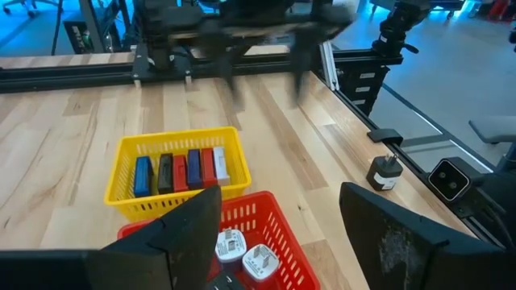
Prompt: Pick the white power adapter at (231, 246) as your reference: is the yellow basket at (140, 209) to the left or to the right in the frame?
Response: Left

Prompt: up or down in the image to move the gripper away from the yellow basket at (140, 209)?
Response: Up

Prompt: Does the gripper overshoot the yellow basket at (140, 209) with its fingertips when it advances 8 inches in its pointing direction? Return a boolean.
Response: True

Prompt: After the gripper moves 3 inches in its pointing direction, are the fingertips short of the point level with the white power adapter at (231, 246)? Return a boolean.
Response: True

